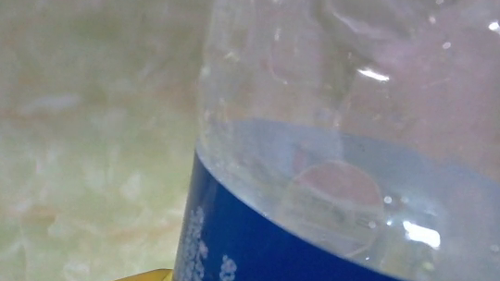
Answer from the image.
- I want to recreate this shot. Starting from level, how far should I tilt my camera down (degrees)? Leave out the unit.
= 76
